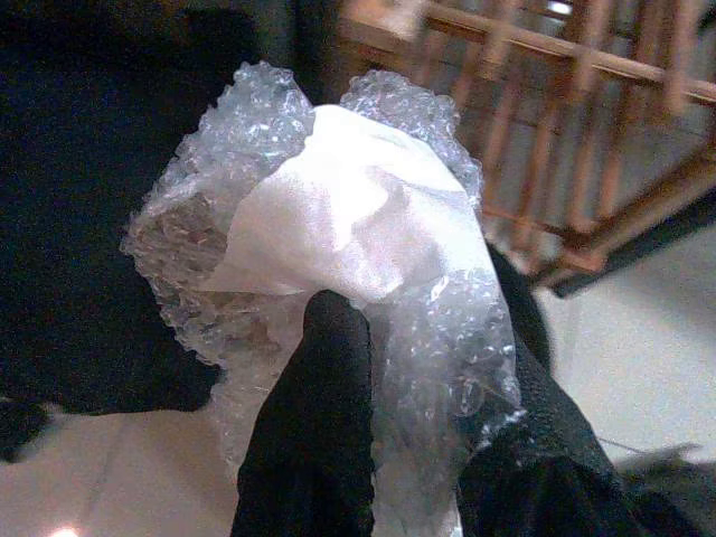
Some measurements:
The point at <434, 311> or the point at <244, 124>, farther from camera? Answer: The point at <244, 124>.
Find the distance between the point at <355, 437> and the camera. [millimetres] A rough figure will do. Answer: 60 millimetres.
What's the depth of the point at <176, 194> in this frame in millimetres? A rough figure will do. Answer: 97 millimetres.
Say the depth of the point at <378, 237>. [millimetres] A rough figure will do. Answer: 84 millimetres.
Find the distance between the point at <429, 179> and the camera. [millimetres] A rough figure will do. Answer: 91 millimetres.
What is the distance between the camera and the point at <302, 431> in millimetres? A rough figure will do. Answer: 62 millimetres.
